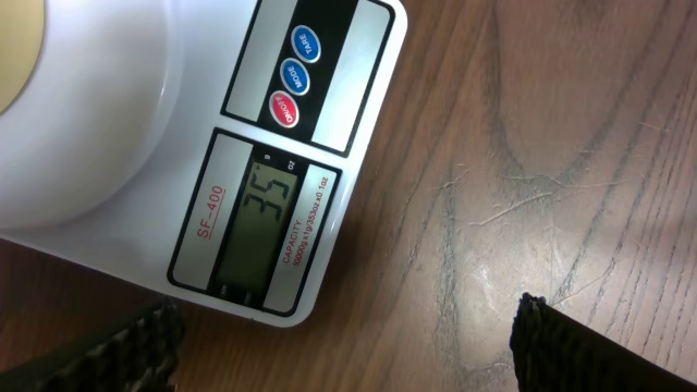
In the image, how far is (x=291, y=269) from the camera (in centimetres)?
15.1

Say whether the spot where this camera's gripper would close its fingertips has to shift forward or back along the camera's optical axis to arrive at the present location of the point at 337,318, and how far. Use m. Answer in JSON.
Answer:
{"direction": "forward", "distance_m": 0.072}

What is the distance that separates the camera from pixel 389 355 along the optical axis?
0.167 m

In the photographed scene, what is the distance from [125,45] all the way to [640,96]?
0.734 ft

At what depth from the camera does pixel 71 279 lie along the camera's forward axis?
0.170 m

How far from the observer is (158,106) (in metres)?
0.132

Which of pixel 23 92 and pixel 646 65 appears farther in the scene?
pixel 646 65

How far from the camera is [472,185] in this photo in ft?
0.547

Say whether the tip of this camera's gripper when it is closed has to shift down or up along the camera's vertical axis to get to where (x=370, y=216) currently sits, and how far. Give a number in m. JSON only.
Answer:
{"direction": "up", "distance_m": 0.025}

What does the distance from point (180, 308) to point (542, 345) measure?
15.5 centimetres

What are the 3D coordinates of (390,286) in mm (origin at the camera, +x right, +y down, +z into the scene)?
(19, 42, 167)

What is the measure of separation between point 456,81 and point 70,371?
168 mm

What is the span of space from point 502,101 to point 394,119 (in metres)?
0.052

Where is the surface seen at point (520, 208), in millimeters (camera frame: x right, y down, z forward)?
(80, 5, 166)

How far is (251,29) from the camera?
0.474ft

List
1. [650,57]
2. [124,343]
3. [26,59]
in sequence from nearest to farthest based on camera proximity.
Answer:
[124,343] < [26,59] < [650,57]

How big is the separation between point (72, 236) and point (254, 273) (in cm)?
7.6

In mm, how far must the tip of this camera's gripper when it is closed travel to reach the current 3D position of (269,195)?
72

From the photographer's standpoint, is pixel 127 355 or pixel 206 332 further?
pixel 206 332

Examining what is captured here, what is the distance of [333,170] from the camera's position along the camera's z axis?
0.495 ft

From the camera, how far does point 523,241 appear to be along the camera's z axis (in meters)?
0.167

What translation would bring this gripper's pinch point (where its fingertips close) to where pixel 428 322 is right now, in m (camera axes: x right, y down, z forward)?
(0.038, 0.026, 0.072)

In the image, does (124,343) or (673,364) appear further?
(673,364)

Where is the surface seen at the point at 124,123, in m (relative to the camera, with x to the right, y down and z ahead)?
(-0.085, -0.028, 0.132)

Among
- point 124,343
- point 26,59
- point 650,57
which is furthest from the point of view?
point 650,57

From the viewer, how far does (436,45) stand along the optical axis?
16.6cm

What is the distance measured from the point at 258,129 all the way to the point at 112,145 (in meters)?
0.054
